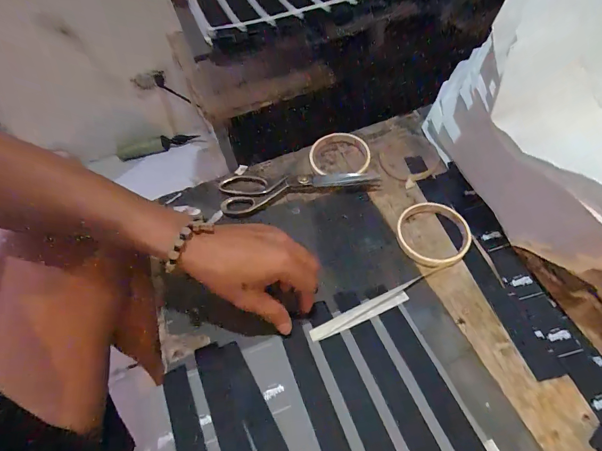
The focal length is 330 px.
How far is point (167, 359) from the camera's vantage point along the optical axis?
0.34m

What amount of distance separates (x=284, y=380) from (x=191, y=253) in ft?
0.52

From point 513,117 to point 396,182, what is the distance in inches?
6.27

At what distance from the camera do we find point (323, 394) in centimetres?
31.4

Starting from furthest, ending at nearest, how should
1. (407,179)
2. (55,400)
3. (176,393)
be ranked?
1. (407,179)
2. (55,400)
3. (176,393)

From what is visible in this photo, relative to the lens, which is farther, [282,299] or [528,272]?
[528,272]

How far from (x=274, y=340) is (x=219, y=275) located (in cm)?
10.3

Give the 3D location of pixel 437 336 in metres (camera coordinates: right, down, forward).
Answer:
(0.145, 0.118, 0.347)

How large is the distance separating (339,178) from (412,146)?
0.13 m

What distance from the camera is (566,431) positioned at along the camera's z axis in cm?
29.1

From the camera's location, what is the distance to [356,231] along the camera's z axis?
438mm

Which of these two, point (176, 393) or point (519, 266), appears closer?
point (176, 393)

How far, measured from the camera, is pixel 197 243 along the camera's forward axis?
0.29 m

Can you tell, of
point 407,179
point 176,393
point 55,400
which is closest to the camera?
point 176,393

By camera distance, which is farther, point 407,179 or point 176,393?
point 407,179

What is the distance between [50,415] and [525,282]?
549 mm

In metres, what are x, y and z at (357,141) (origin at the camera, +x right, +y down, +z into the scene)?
(0.087, -0.131, 0.504)

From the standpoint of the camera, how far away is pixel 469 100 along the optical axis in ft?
1.51

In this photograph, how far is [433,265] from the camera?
39.0cm

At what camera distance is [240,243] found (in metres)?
0.30

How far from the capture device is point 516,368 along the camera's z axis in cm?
32.5

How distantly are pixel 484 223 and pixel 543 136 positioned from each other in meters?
0.12

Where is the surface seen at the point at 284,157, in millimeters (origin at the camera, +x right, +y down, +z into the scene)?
(-26, -105, 502)
